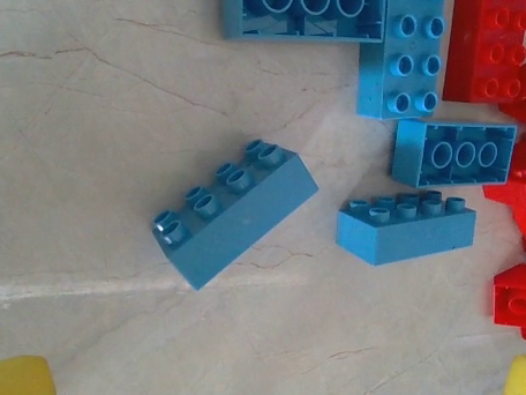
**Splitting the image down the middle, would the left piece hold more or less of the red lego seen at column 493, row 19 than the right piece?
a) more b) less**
b

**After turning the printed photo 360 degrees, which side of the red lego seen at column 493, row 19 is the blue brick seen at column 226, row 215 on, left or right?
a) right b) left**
b

